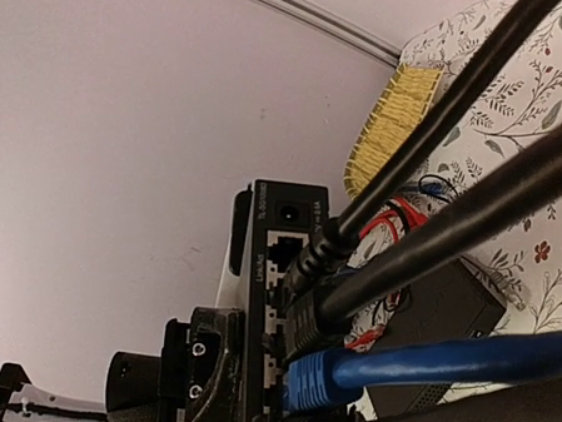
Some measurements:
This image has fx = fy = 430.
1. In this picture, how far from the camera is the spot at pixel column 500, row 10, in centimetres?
43.8cm
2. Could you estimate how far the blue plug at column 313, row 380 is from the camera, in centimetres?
8.0cm
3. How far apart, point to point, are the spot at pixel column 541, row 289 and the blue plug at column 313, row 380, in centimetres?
27.6cm
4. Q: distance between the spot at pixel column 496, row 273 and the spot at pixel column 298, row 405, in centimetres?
30.5cm
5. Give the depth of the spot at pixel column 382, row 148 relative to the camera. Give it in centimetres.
60.0cm
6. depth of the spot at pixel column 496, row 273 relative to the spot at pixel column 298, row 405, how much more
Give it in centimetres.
24.6cm
